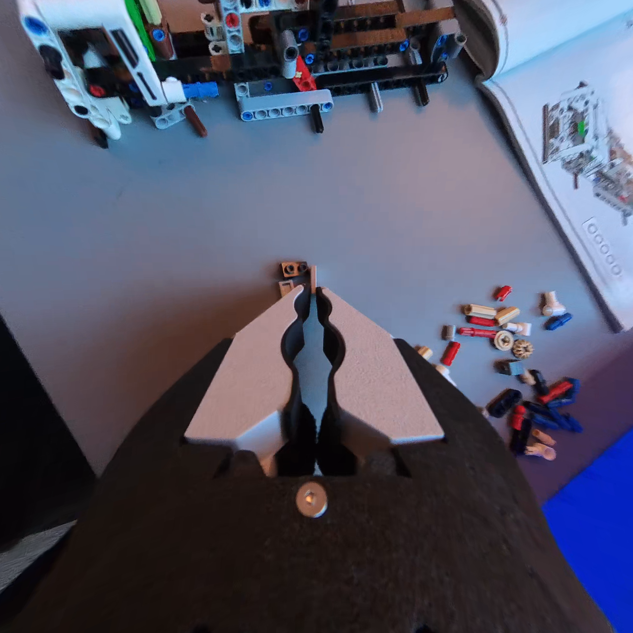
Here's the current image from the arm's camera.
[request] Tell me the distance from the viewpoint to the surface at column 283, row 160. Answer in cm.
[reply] 15.7 cm or so.
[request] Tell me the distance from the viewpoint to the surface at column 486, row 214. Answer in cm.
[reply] 17.5 cm or so.
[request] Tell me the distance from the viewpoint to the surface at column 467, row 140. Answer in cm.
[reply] 17.6 cm or so.
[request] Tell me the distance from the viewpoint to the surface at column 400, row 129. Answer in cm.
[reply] 16.9 cm or so.
